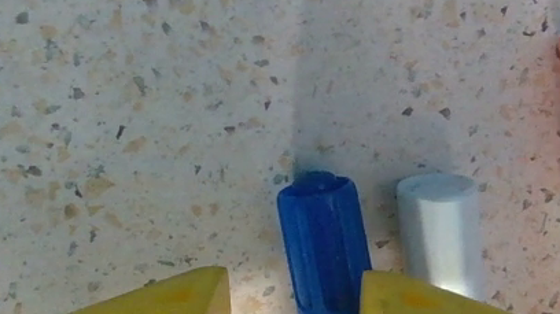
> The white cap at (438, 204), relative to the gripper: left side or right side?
right
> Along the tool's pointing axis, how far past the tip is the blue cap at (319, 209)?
~0.8 centimeters
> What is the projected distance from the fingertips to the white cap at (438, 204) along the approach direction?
~1.2 centimeters
